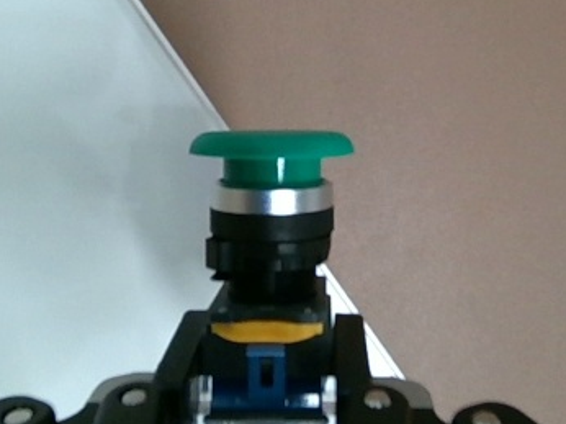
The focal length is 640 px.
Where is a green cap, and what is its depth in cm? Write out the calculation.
Position in the image: (260, 159)
Endpoints: (271, 131), (271, 187)
Apparent span = 187 - 131 = 56 px
True span: about 1.3 cm
Depth = focal length * true span / apparent span = 640 * 1.3 / 56 = 14.9 cm
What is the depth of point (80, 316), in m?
0.225
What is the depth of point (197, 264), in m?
0.230
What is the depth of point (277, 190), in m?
0.142
